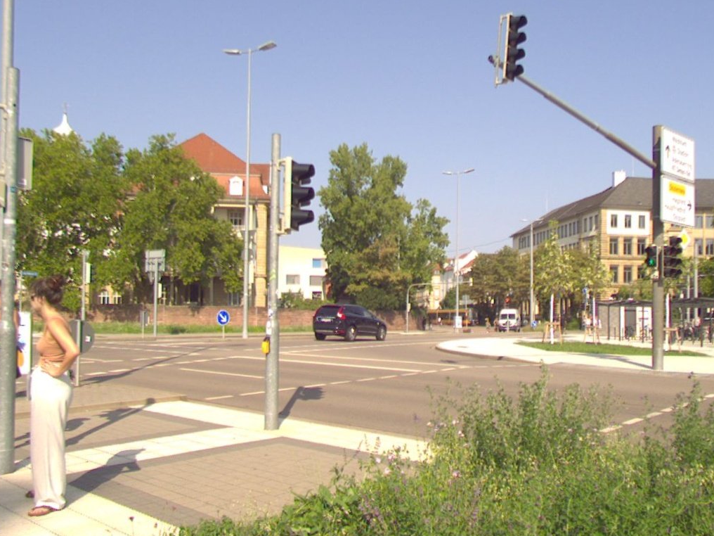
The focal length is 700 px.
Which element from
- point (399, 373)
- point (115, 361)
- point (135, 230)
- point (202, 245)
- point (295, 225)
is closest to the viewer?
point (295, 225)

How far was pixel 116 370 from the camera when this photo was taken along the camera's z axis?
16820 millimetres

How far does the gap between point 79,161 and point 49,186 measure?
3.62 meters

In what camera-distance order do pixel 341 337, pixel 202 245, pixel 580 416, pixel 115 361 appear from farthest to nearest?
pixel 202 245
pixel 341 337
pixel 115 361
pixel 580 416

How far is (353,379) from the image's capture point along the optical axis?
14.4 meters

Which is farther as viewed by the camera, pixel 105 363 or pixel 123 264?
pixel 123 264

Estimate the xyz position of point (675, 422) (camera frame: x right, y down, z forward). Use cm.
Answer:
(411, 194, 888)

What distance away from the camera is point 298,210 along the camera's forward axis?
8.21 m

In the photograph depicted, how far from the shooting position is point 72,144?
7079 centimetres

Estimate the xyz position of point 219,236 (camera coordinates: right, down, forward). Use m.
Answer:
(-13.71, -3.00, 70.68)

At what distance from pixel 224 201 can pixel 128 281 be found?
53.7 ft

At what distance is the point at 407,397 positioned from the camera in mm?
11595

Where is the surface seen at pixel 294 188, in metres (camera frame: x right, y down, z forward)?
(-0.72, -0.90, 8.30)

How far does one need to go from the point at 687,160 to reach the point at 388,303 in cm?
6159

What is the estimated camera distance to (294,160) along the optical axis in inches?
330

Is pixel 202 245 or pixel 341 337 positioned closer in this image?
pixel 341 337

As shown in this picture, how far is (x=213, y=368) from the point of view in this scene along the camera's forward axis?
16921 millimetres

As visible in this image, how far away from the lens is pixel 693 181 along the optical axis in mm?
18728

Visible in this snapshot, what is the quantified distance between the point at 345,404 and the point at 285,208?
150 inches

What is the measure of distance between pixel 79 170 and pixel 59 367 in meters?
66.7

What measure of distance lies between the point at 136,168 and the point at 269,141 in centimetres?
6663

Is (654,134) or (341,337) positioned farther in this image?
(341,337)

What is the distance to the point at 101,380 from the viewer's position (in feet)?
48.1
